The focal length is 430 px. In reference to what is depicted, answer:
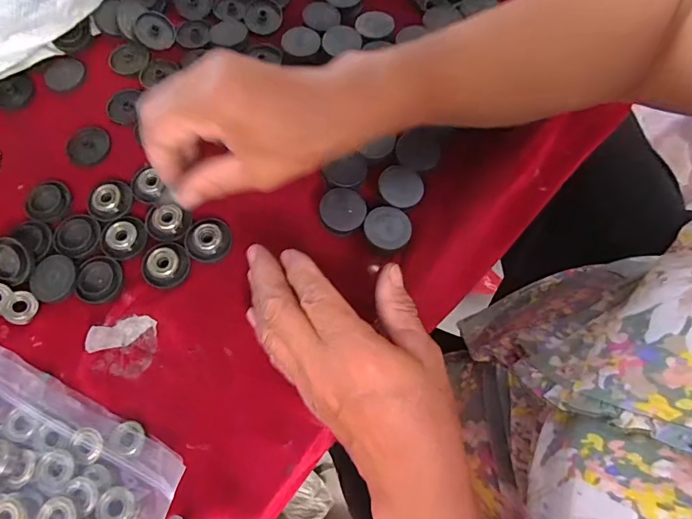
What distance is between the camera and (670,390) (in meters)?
0.222

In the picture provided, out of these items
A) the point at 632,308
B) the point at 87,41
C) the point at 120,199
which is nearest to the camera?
the point at 632,308

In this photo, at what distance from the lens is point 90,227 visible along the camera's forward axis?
29.9cm

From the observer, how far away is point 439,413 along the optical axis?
0.224 metres

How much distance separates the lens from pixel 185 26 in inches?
14.42

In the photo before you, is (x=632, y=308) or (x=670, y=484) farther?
(x=632, y=308)

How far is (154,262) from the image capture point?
287 mm

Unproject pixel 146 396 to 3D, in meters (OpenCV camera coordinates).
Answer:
(-0.128, 0.088, 0.265)

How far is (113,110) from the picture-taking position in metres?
0.339

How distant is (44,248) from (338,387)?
23.3 centimetres

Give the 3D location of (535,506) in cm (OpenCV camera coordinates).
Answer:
(10.5, 13.9, 25.5)

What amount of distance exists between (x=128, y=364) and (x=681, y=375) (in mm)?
305

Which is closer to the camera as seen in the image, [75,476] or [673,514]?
[673,514]

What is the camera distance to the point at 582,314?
34.4cm

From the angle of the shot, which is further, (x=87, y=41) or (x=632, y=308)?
(x=87, y=41)

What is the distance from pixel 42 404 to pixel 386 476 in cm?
21.4

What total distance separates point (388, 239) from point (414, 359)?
100 millimetres

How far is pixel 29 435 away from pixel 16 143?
0.228 m

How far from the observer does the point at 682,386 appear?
21.9 cm

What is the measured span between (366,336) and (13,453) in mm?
220

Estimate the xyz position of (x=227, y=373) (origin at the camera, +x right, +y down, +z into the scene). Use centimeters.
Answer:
(-7.8, 7.4, 27.5)

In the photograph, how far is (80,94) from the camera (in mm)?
340

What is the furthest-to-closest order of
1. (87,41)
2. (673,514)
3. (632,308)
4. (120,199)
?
(87,41)
(120,199)
(632,308)
(673,514)
